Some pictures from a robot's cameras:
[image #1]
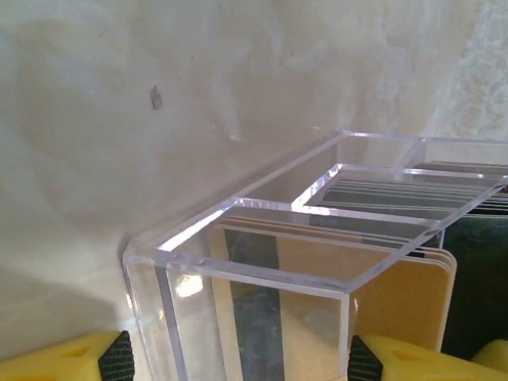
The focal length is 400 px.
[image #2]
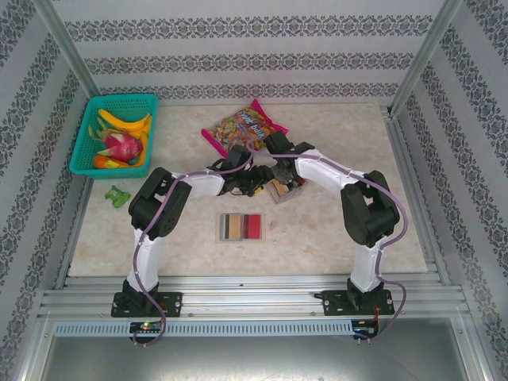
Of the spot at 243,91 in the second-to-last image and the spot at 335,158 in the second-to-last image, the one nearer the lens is the spot at 243,91 in the second-to-last image.
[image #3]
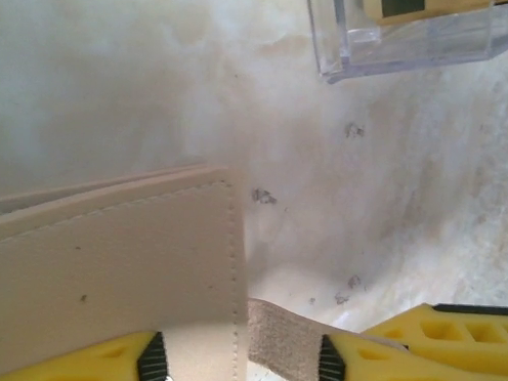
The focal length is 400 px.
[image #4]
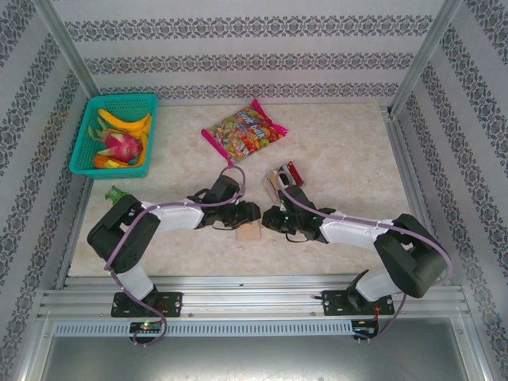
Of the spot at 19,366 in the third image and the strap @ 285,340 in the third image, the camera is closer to the spot at 19,366 in the third image.
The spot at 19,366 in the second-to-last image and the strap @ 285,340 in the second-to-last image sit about sixty-seven millimetres from each other.
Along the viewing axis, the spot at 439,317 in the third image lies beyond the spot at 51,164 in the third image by forty millimetres.
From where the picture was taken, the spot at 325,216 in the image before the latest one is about one hundred fifty-nine millimetres away.
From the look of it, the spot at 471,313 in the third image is one hundred twenty-six millimetres from the camera.
